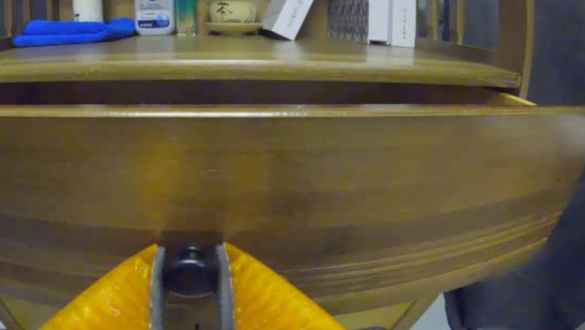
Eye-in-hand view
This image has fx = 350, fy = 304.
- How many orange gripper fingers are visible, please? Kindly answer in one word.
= Two
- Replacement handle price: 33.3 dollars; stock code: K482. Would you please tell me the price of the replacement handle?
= 33.3 dollars
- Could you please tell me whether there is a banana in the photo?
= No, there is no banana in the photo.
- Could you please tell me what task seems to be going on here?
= Opening or closing a drawer
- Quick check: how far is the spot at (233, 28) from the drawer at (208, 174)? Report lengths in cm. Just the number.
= 37.5
